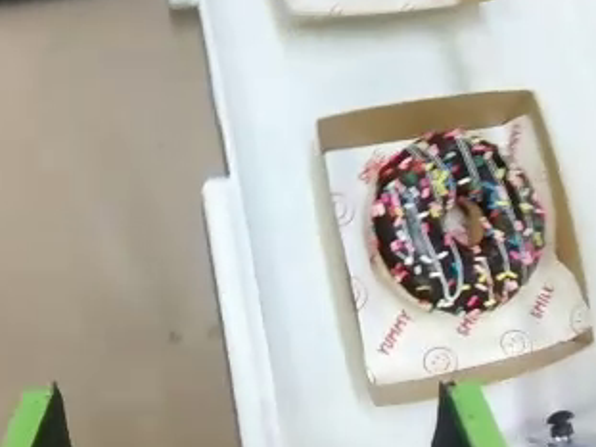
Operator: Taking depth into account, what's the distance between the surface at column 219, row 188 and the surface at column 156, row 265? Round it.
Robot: 5 cm
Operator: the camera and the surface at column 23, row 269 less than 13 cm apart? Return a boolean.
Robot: False
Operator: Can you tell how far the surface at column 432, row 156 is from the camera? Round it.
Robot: 31 cm
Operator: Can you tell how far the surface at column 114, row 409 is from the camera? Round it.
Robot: 30 cm
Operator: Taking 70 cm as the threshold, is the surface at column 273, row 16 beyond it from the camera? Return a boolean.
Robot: False
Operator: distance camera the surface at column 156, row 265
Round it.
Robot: 32 cm
